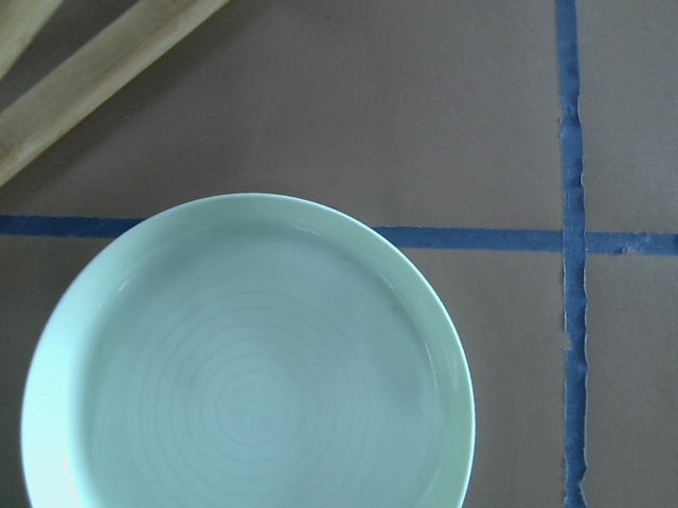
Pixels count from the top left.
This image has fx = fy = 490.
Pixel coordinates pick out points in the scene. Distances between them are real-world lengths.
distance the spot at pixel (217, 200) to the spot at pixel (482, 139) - 12.3 cm
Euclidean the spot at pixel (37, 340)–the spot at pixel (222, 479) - 10.9 cm
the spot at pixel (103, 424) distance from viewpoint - 21.6 cm
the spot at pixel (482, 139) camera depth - 22.6 cm
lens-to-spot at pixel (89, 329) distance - 21.7 cm
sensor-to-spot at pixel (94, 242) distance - 23.3 cm
